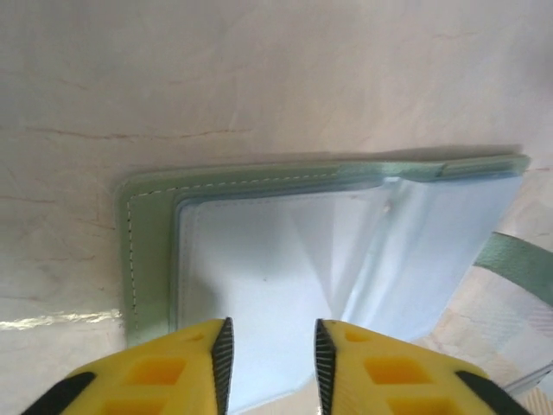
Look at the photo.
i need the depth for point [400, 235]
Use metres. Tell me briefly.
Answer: Point [400, 235] is at a depth of 0.121 m.
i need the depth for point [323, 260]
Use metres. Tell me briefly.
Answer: Point [323, 260] is at a depth of 0.108 m.
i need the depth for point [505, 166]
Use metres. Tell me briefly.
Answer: Point [505, 166] is at a depth of 0.142 m.
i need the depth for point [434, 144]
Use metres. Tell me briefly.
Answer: Point [434, 144] is at a depth of 0.114 m.
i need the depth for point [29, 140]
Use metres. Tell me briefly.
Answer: Point [29, 140] is at a depth of 0.062 m.
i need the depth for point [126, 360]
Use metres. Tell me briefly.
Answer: Point [126, 360] is at a depth of 0.066 m.
